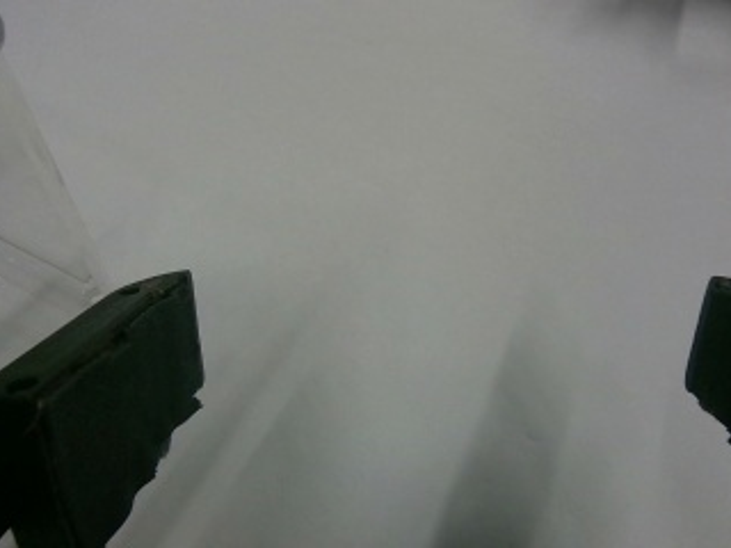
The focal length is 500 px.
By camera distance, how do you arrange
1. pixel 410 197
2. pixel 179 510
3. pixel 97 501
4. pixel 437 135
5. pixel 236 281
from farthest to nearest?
pixel 437 135 > pixel 410 197 > pixel 236 281 > pixel 179 510 > pixel 97 501

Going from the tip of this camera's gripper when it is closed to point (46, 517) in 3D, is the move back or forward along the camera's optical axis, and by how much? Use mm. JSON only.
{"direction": "back", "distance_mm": 54}

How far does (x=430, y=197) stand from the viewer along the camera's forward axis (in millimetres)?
177

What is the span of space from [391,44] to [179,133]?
11.1 cm

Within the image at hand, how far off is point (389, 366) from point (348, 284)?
0.029 m

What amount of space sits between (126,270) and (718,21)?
1.242 ft

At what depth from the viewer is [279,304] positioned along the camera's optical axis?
0.143m

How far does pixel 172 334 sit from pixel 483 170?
5.63 inches

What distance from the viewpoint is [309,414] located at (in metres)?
0.126

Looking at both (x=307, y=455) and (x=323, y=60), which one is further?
(x=323, y=60)

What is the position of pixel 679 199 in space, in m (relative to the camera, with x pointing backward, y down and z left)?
(-0.198, -0.031, -0.131)

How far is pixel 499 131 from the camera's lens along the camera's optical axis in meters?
0.206

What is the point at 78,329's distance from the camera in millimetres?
69

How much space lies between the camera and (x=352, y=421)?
12.7cm

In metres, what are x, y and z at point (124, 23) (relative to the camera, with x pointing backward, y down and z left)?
(-0.209, -0.103, 0.099)

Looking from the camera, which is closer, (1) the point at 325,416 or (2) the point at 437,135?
(1) the point at 325,416

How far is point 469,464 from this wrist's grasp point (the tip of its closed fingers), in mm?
44

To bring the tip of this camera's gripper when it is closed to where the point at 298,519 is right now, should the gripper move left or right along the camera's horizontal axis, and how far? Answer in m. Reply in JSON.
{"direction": "left", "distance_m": 0.032}

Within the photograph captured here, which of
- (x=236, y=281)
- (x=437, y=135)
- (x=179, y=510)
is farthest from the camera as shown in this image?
(x=437, y=135)

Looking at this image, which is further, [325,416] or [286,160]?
[286,160]

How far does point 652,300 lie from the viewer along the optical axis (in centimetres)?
16.4

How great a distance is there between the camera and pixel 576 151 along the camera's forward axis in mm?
206

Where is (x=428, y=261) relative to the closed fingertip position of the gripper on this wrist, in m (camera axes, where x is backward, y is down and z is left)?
(-0.047, -0.012, -0.003)

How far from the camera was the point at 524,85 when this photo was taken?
0.230m

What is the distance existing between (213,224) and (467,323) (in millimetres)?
83

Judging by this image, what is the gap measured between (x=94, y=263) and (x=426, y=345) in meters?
0.096

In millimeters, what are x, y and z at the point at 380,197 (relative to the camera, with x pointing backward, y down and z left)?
(-174, -27, -5)
